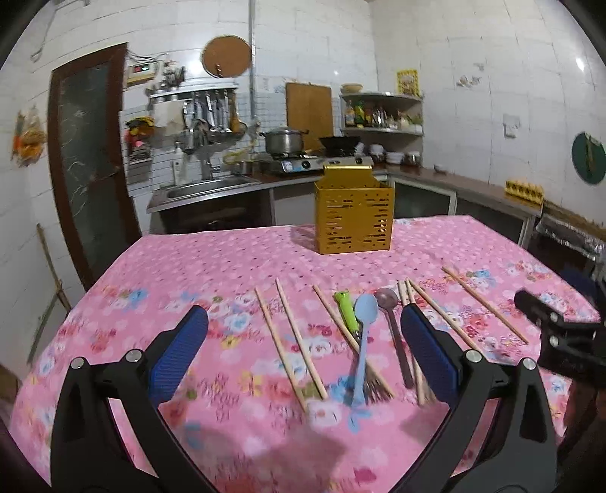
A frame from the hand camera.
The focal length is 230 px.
Operator: Roughly how far is point 242,230 from point 377,80 in the actual scene?
Robot: Looks like 7.6 feet.
Operator: So how far is point 421,95 from point 427,108?
Robot: ~0.5 feet
Operator: How far is point 283,143 from point 270,152?
Robot: ~0.3 feet
Operator: what is distance of point 270,152 to the camera
Robot: It's roughly 4.5 feet from the lens.
Operator: Please tell me the depth of point 377,80 as seen from the camera.
Robot: I'd say 6.4 feet.
